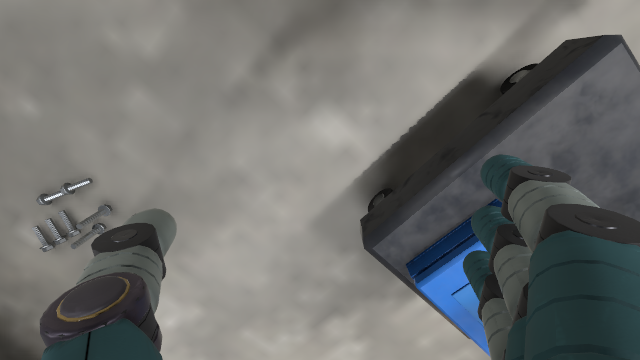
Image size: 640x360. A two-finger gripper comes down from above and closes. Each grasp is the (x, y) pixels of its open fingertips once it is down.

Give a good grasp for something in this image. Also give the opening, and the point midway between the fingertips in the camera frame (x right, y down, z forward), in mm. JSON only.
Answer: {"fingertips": [[52, 181], [87, 196]], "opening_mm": 75, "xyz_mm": [-552, 20, 628]}

